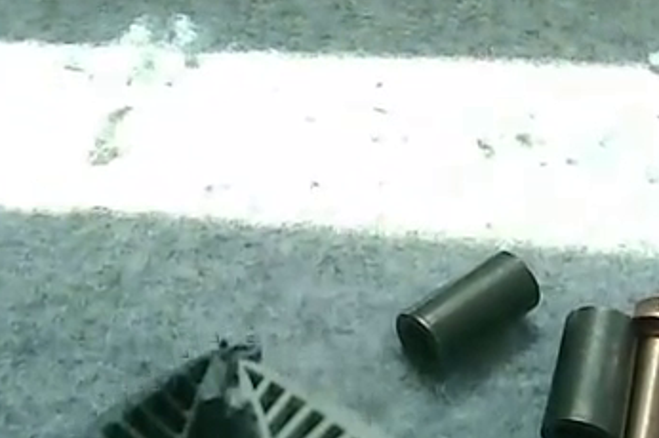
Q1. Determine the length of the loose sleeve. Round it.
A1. approx. 4 cm

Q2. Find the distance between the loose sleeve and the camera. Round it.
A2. approx. 21 cm

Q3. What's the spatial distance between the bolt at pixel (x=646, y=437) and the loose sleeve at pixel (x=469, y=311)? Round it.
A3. approx. 5 cm

